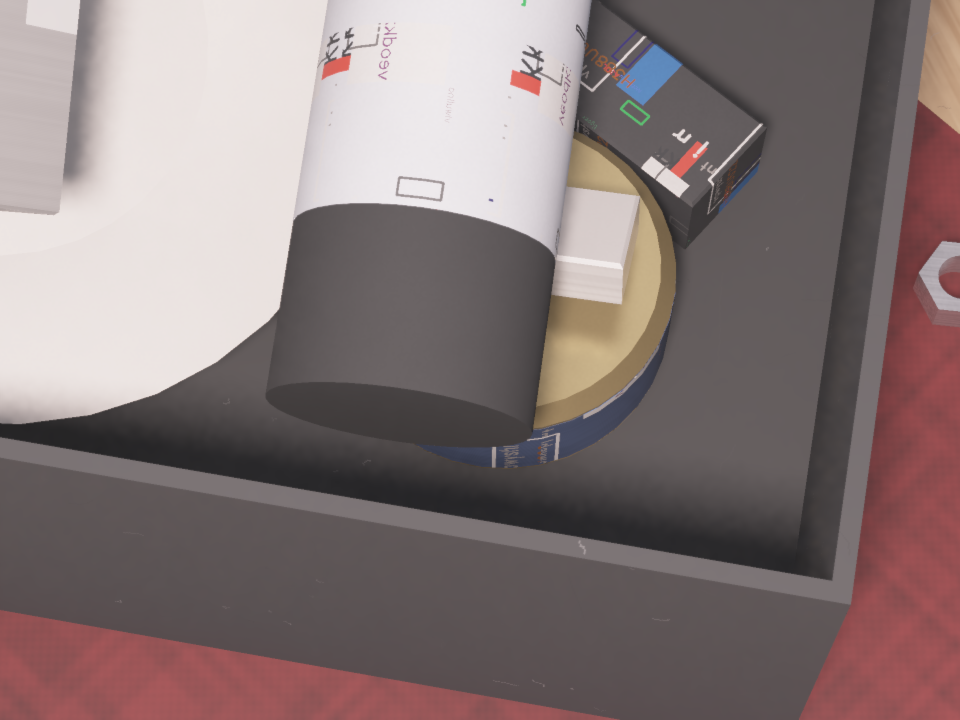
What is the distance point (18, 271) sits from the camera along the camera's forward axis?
630 mm

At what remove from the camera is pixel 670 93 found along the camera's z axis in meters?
0.665

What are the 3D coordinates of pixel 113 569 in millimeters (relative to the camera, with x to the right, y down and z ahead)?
(-83, 48, 592)

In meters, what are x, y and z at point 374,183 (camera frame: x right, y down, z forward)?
(-0.023, -0.038, 0.561)

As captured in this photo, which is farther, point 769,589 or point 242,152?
point 242,152

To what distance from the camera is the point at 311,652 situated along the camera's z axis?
0.627m

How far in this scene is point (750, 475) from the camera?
65.4 cm

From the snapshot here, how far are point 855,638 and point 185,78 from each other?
0.715ft

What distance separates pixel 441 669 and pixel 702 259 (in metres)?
0.133

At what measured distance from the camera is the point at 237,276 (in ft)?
2.110

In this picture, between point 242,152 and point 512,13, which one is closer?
point 512,13

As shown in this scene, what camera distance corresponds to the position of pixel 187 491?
1.737ft

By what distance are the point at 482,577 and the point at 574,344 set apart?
3.89 inches

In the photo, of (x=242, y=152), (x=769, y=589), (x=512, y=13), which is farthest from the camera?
(x=242, y=152)

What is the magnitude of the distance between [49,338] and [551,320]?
121mm

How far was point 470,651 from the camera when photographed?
0.601 m

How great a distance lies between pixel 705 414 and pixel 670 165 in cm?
6.4

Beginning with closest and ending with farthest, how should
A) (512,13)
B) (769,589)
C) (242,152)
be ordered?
(769,589), (512,13), (242,152)

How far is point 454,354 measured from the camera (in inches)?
21.76

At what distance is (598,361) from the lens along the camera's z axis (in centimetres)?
62.8

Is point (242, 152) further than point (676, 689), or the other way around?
point (242, 152)

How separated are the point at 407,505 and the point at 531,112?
0.409ft

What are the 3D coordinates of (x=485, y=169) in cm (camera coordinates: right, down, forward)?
(0.1, -4.1, 56.2)
